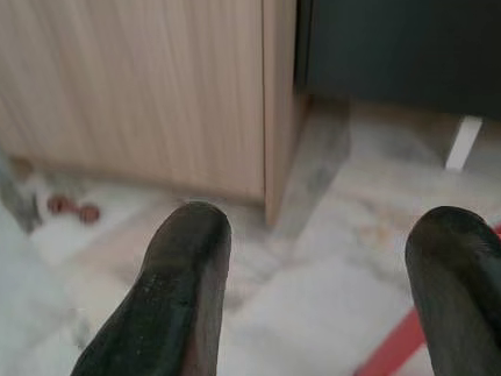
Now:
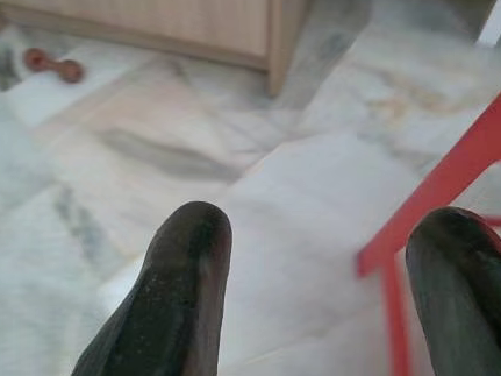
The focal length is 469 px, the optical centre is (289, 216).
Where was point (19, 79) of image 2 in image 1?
[42, 221]
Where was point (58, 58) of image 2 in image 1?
[78, 202]
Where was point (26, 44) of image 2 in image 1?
[49, 190]
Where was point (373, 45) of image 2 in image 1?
[355, 176]
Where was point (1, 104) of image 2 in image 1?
[27, 246]
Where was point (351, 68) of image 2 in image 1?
[337, 198]
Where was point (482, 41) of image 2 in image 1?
[450, 167]
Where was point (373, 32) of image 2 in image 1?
[354, 164]
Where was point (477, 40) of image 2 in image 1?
[445, 167]
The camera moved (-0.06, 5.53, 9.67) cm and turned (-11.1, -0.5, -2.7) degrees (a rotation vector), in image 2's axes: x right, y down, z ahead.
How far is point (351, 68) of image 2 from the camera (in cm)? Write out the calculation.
Same point in image 1: (337, 198)
Lens distortion: small
Without the rotation = (337, 198) rotated by (11.1, 0.5, 2.7) degrees = (345, 108)
Shift in y = 108 - 68 = 40 px
Pixels from centre = 108 - 216 = -108 px
Depth = (focal length * move down - pixels from centre * move ahead) / shift = (469 * 5.53 - (-108) * 9.67) / 40 = (2593.57 - (-1044.36)) / 40 = 3637.93 / 40 = 90.9 cm
